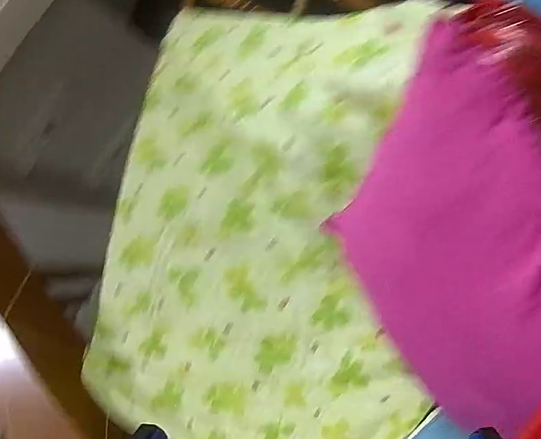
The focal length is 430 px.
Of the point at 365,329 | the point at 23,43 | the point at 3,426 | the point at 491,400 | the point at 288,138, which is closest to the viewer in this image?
the point at 491,400

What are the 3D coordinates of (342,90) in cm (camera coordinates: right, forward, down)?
(11.5, 69.6, -22.3)

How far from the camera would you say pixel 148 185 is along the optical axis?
1.340 metres

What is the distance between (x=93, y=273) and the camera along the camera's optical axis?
13.315 ft

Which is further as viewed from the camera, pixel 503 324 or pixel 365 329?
pixel 365 329

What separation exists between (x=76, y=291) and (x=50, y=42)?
2556mm

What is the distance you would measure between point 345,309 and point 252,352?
0.285 m

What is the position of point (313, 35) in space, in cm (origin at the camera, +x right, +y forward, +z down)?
(8.4, 88.9, -41.6)

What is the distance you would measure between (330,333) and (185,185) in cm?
61.6

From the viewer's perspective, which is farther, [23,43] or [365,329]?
[23,43]

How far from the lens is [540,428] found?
0.631ft

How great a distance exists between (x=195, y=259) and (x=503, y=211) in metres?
1.044

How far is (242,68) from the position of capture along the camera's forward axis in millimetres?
1090

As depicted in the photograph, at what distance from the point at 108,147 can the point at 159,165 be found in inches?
88.05

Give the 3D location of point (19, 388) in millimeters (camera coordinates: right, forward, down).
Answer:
(-847, 1155, 504)

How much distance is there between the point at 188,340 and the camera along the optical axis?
119.8 centimetres

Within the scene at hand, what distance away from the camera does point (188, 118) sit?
132.5cm

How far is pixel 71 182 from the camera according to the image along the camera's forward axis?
3.146m

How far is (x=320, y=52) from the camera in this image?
0.816 m

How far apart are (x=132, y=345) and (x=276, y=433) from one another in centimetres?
56.8

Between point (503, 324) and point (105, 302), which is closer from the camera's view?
point (503, 324)

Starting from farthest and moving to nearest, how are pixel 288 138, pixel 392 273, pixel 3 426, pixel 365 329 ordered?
1. pixel 3 426
2. pixel 365 329
3. pixel 288 138
4. pixel 392 273

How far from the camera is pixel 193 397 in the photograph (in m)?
1.138
